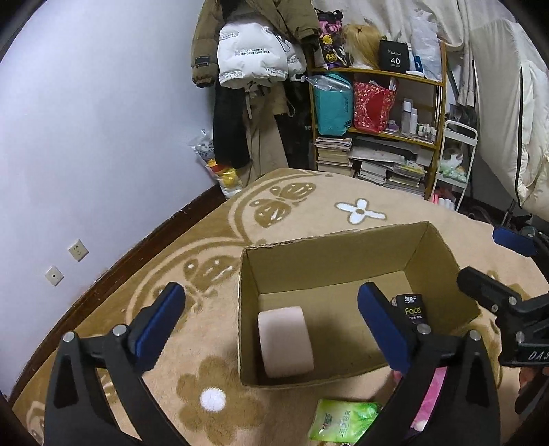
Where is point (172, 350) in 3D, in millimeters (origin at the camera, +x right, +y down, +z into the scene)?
(-141, 180, 239)

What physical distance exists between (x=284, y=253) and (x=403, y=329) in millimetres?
177

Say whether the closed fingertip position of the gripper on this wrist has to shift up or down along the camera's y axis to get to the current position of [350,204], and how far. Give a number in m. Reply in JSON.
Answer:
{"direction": "up", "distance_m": 0.078}

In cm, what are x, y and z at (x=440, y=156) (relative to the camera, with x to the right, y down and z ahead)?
(82.2, -33.1, 75.0)

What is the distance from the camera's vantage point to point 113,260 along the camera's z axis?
899 mm

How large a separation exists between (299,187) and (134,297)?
46.1 cm

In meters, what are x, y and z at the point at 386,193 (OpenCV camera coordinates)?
(0.292, -0.078, 0.478)

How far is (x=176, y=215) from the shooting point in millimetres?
1181

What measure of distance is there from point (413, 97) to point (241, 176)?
1107mm

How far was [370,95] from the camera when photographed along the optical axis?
78.8 cm

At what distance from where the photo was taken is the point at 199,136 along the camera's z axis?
1098mm

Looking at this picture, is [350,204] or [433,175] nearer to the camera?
[350,204]

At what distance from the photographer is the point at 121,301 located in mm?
312

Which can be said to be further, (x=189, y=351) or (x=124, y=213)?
(x=124, y=213)

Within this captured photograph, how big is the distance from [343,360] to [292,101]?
1.24m

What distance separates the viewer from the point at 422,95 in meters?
0.78

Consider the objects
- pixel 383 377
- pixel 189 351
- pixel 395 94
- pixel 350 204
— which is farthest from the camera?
pixel 395 94

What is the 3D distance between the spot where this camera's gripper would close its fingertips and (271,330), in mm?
108

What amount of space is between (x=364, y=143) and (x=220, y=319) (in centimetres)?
109.6

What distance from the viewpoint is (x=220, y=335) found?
0.849 ft

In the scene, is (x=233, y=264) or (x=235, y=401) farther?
(x=233, y=264)

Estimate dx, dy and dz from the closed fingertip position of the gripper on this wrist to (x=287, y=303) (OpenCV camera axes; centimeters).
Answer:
(2.2, 7.6, 15.3)

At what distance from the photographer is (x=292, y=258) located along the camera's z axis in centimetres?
24.3

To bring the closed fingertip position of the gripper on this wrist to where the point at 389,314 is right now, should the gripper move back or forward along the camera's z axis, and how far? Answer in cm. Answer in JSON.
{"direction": "back", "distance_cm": 5.8}

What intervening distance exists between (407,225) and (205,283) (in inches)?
12.59

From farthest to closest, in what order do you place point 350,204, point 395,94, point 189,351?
point 395,94
point 350,204
point 189,351

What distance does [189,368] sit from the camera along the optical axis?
0.720ft
